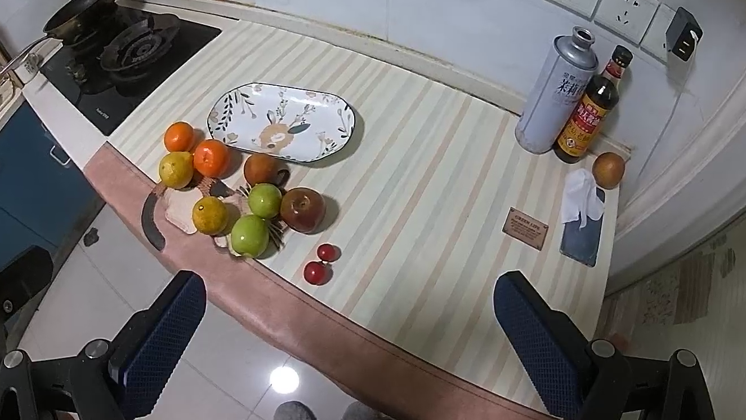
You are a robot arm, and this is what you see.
[request] Which of the dark red apple near (303, 207) or the soy sauce bottle near (600, 97) could be slid left, as the camera sees it, without getting any closer to the other?
[reply] the dark red apple
[request] If the photo is revealed on screen with an upward wipe, which of the soy sauce bottle near (600, 97) or the dark red apple near (303, 207) shows up first?
[reply] the dark red apple
[request] If the dark red apple near (303, 207) and the soy sauce bottle near (600, 97) are sorted by x with reverse=True, which ends up last, the dark red apple near (303, 207) or the soy sauce bottle near (600, 97)?
[reply] the dark red apple
[request] Reading the image from its top edge downward, does the dark red apple near (303, 207) come before the soy sauce bottle near (600, 97)?
[reply] no
